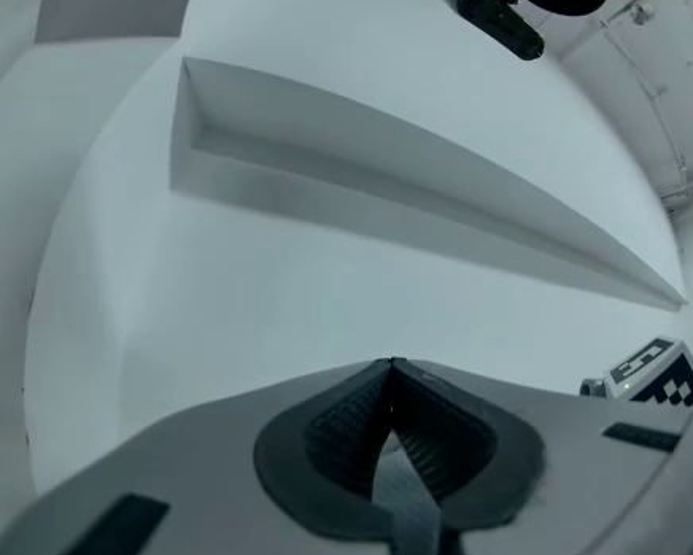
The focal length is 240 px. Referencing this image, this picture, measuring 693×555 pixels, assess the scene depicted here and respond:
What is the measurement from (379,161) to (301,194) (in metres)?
0.155

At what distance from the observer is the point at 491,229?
1.639 feet

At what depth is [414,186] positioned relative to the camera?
46.0 cm

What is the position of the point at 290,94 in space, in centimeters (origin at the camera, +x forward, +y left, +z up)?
(29.1, 9.1, 26.1)

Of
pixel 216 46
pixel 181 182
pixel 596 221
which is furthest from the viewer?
pixel 596 221

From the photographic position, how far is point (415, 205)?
0.454 meters

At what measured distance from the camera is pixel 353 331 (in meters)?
0.387

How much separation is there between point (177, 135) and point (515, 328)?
75.8cm

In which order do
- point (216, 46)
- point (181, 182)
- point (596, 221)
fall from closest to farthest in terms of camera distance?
1. point (216, 46)
2. point (181, 182)
3. point (596, 221)

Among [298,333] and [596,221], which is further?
[596,221]

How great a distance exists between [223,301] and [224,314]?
0.061ft

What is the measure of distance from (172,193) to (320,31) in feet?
1.237

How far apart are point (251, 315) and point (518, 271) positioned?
0.586 meters

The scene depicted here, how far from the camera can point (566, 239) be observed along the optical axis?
543mm

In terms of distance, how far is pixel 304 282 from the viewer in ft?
1.252

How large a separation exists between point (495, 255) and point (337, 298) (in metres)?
0.379

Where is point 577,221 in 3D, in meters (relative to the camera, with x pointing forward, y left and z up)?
(0.445, -0.600, 0.130)

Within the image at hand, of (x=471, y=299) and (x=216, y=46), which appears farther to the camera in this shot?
(x=471, y=299)

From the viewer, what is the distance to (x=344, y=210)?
0.416 m

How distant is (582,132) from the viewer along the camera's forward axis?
1.882 ft

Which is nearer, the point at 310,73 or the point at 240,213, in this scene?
the point at 310,73

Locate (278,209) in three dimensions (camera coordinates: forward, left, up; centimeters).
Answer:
(38.8, 11.4, 11.1)

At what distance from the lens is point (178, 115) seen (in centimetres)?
28.8
